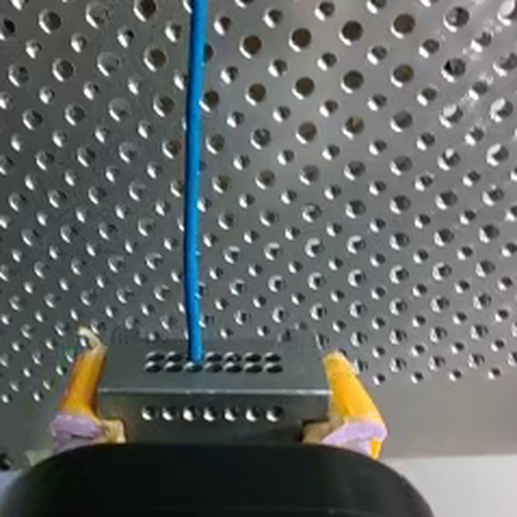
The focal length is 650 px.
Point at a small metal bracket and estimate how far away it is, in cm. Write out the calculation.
Position in the image: (239, 399)
Edges: (100, 386), (327, 389)
Size in the image = √((327 − 100)² + (389 − 386)²) = 227 px
Actual size ≈ 4.0 cm
Distance from the camera = focal length × actual size / size in the image = 650 × 4.0 / 227 = 11.5 cm
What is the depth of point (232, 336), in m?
0.354
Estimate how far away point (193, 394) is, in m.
0.113
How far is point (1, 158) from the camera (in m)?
0.306
